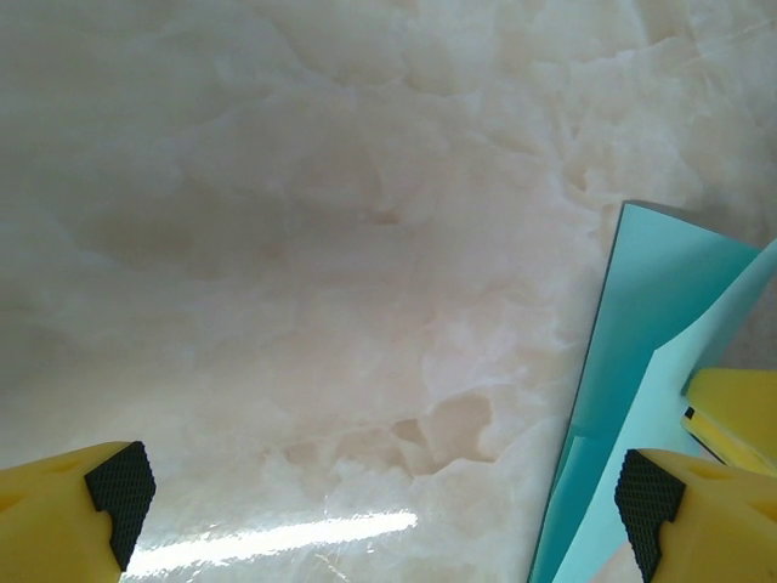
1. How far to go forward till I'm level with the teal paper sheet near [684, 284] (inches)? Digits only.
5.1
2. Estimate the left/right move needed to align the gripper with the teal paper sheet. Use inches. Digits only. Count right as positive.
+5.4
